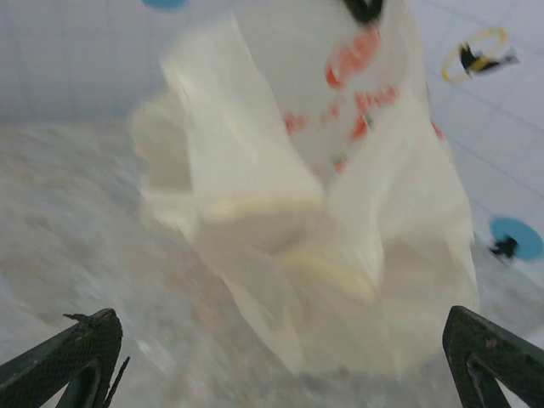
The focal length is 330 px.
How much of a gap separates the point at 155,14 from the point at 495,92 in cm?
58.6

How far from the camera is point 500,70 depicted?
1.728 ft

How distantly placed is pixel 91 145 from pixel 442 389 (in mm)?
572

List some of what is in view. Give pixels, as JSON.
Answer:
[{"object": "blurred bag", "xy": [314, 204]}]

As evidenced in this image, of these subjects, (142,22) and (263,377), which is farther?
(142,22)

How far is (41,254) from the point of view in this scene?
357 mm

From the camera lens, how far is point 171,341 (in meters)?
0.324

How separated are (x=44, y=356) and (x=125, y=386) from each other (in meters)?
0.267

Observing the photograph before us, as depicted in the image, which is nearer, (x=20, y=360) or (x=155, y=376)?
(x=20, y=360)

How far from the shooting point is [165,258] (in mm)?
393

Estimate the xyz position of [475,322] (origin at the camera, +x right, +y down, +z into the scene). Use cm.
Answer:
(4.9, 2.9, 8.0)

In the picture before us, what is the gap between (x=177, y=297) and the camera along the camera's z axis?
1.183 feet

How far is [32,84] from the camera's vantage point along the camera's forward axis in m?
0.533

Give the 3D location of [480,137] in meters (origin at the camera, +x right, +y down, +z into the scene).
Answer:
(0.357, -0.117, 0.572)

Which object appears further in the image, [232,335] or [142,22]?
[142,22]

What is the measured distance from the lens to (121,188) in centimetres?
46.1

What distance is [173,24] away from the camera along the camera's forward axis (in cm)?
59.3

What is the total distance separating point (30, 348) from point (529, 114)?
0.701 metres
